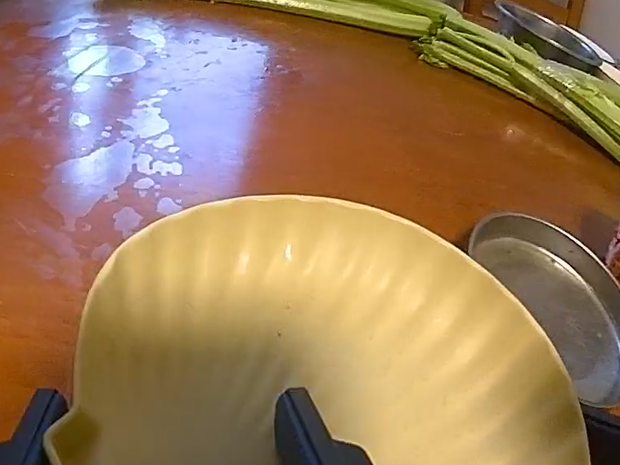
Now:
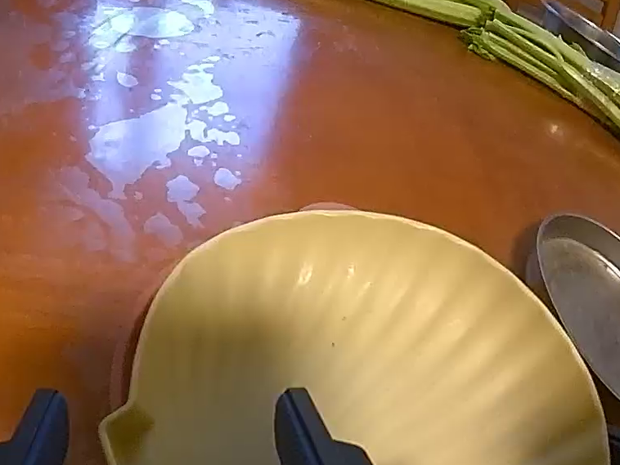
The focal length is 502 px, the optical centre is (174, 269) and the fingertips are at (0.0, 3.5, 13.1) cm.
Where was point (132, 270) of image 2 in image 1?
[78, 294]
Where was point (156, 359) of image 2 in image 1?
[97, 360]
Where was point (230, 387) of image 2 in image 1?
[178, 385]
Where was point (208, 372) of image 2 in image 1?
[149, 369]
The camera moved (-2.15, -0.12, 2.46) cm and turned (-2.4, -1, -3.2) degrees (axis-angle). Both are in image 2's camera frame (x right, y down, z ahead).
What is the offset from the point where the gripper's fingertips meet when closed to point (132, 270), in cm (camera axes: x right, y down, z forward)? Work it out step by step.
Match in image 1: (78, 294)
Lens distortion: small
Corrected for the turn = (78, 294) rotated by (2.4, 1, 3.2) degrees = (86, 268)
Parallax in x = 86 - 132 = -46 px
Pixels from centre = 86 - 174 = -88 px
Depth = (focal length * move right - pixels from centre * move ahead) / parallax = (502 * (-2.15) - (-88) * 2.46) / (-46) = (-1079.3 - (-216.48)) / (-46) = -862.82 / (-46) = 18.8 cm
Right of the camera = (x - centre x) * depth / focal length = (132 - 174) * 18.8 / 502 = -1.6 cm
Down from the camera = (y - centre y) * depth / focal length = (270 - 269) * 18.8 / 502 = 0.0 cm
From the fingertips = (right, down, depth) - fingertips = (-1.6, 0.0, 18.8) - (0.0, 3.5, 13.1) = (-1.6, -3.5, 5.7) cm
Between the fingers? no
